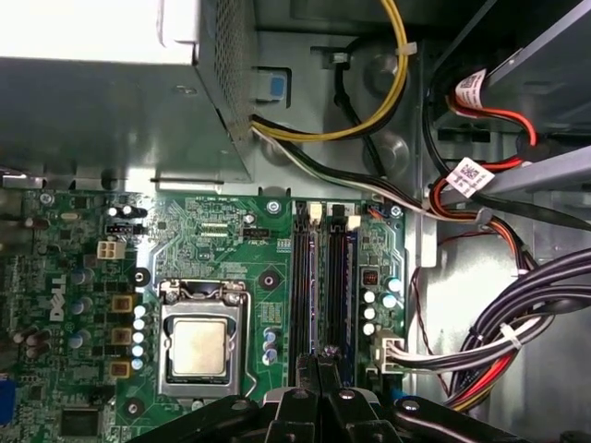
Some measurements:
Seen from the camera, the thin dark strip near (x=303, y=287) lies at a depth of 21 centimetres.
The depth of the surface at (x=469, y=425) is 9 centimetres.
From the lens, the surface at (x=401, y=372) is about 19 centimetres away.
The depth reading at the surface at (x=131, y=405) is 21 centimetres.
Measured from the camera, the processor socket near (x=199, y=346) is 21 centimetres away.
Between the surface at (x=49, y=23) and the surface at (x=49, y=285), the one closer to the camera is the surface at (x=49, y=23).
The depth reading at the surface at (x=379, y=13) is 21 centimetres.
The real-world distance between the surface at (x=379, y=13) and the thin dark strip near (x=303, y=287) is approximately 17 centimetres.
